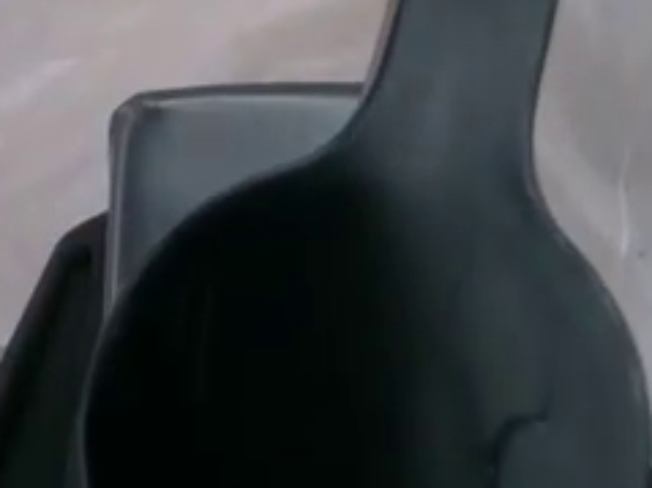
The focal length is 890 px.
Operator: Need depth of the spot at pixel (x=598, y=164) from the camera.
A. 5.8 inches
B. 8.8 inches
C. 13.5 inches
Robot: B
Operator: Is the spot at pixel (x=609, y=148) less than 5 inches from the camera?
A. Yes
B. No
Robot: B
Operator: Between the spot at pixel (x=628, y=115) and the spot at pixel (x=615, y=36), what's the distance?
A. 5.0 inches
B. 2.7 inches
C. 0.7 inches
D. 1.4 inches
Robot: C
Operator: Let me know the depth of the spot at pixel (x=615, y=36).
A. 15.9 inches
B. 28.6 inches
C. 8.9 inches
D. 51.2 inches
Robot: C
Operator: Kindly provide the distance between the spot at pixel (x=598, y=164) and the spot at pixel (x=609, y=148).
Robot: 0.2 inches
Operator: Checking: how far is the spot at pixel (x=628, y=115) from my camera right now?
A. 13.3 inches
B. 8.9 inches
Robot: B
